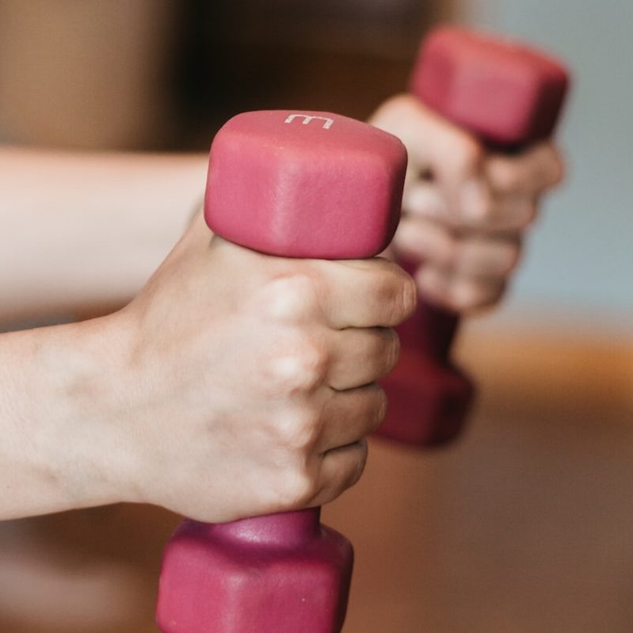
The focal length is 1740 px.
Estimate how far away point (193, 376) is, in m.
0.524
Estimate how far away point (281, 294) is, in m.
0.514
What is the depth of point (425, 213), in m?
0.733
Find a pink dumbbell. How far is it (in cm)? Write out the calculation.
Pixel: (501, 122)
Edge pixels: (416, 444), (498, 40)
Span in the image = √((498 - 416)² + (444 - 40)²) = 412 px
Actual span ≈ 17.0 cm
Distance = focal length × actual span / span in the image = 1740 × 17.0 / 412 = 71.8 cm
